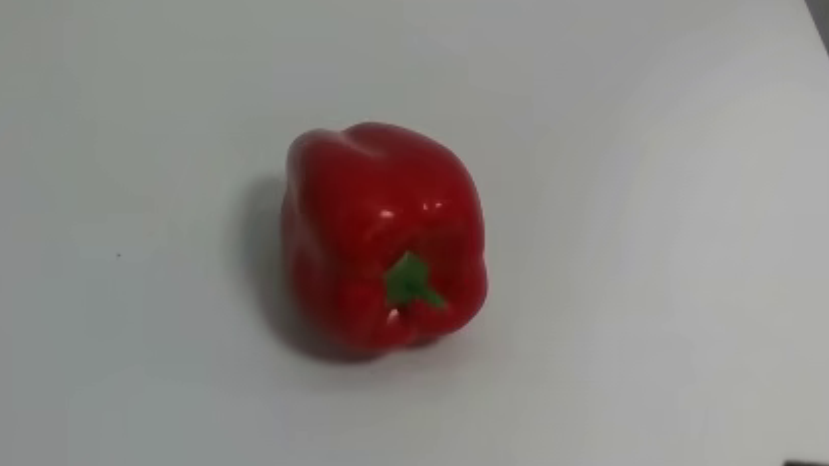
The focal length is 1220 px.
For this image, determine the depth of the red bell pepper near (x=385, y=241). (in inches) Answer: It's 16.5 inches away.
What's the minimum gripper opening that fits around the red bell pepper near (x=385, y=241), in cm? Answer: Best guess: 7.3 centimeters.
